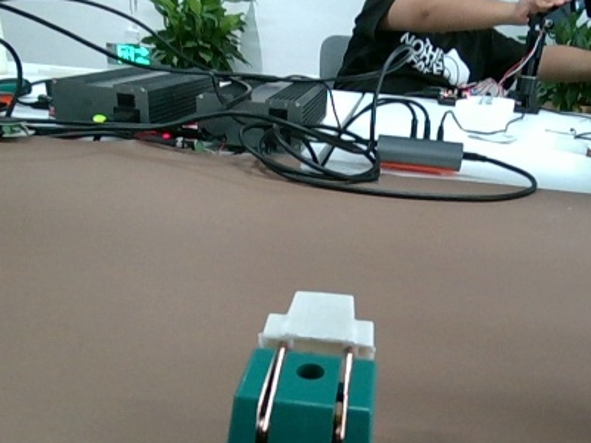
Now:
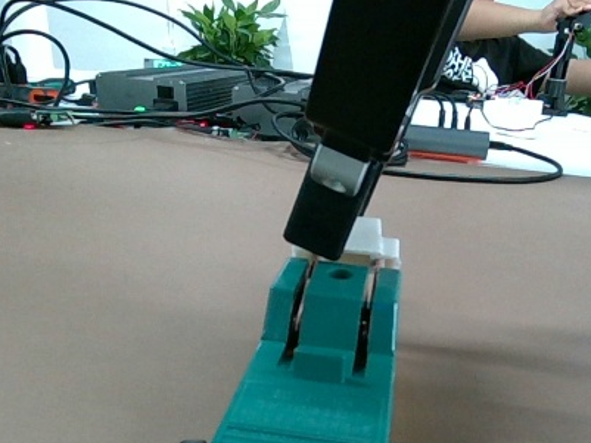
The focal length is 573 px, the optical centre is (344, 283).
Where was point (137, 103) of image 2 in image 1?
[97, 111]
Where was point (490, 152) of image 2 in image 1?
[463, 163]
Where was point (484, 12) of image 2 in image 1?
[455, 4]
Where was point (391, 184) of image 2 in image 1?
[363, 205]
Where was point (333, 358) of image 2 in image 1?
out of view
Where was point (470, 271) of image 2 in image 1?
[447, 316]
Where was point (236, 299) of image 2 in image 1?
[201, 363]
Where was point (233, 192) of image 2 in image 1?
[198, 220]
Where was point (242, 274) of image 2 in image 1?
[207, 329]
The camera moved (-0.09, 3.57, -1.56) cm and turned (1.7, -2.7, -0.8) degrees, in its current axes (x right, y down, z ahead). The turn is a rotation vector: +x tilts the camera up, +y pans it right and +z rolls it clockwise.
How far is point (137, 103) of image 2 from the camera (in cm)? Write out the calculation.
Same point in image 1: (97, 111)
Lens distortion: small
Corrected for the turn = (97, 111) rotated by (-1.7, 2.7, 0.8) degrees = (133, 129)
Parallax in y = 129 - 103 = 26 px
Pixels from centre = 129 - 283 = -154 px
Depth = (focal length * move down - pixels from centre * move ahead) / parallax = (573 * 3.57 - (-154) * (-1.56)) / 26 = (2045.61 - 240.24) / 26 = 1805.37 / 26 = 69.4 cm
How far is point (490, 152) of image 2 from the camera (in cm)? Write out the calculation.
Same point in image 1: (463, 163)
Lens distortion: small
Corrected for the turn = (463, 163) rotated by (-1.7, 2.7, 0.8) degrees = (492, 181)
Parallax in y = 181 - 152 = 29 px
Pixels from centre = 181 - 283 = -102 px
Depth = (focal length * move down - pixels from centre * move ahead) / parallax = (573 * 3.57 - (-102) * (-1.56)) / 29 = (2045.61 - 159.12) / 29 = 1886.49 / 29 = 65.1 cm
